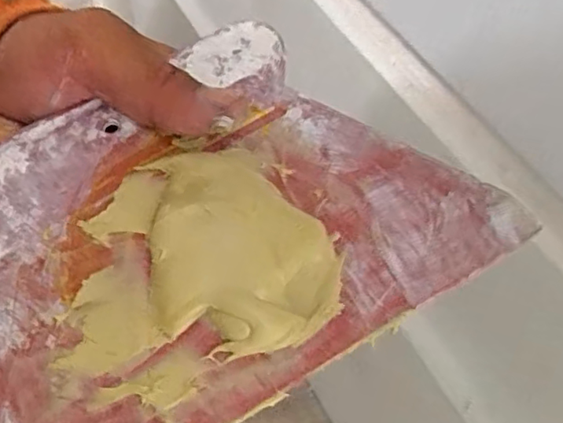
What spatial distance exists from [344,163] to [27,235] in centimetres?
10.1

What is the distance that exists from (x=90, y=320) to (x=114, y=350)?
0.039 feet

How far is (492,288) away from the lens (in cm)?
26.2

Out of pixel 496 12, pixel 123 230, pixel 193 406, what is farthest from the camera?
pixel 496 12

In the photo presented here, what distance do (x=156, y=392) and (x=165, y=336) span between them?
0.051 ft

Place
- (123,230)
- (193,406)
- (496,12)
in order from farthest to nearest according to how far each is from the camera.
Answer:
(496,12), (123,230), (193,406)

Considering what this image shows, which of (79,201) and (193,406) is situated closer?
(193,406)

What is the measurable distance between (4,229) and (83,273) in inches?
1.21

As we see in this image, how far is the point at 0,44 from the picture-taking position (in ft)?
0.634

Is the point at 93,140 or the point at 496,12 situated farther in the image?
the point at 496,12

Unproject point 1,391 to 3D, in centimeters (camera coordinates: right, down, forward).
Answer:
(-7.7, 5.0, 15.0)

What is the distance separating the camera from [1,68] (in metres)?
0.193

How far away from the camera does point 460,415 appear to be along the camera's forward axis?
299 millimetres

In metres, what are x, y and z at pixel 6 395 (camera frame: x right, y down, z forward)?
(-0.075, 0.051, 0.150)

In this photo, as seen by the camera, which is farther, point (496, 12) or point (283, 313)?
point (496, 12)

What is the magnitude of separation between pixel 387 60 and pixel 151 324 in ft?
0.621

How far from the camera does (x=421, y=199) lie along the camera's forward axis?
0.617ft

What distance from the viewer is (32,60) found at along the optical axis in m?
0.185

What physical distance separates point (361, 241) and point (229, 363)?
2.08 inches

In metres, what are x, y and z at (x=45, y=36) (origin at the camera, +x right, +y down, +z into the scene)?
(-0.075, -0.056, 0.183)

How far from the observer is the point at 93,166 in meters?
0.187

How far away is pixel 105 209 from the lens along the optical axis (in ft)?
0.585

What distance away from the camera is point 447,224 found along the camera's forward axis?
0.186 meters
